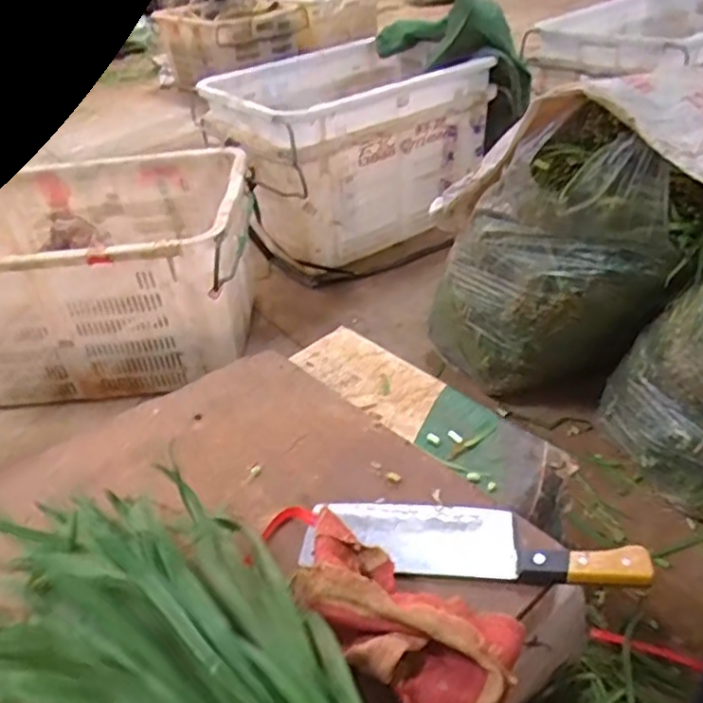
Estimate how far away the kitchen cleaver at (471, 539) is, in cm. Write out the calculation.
Edge pixels: (355, 534), (650, 555)
Physical size: about 24.2 cm
Size in pixels = sqrt((650 - 355)^2 + (555 - 534)^2) = 296 px
Focal length: about 670 px
Depth = focal length * physical size / size in pixels = 670 * 24.2 / 296 = 54.8 cm
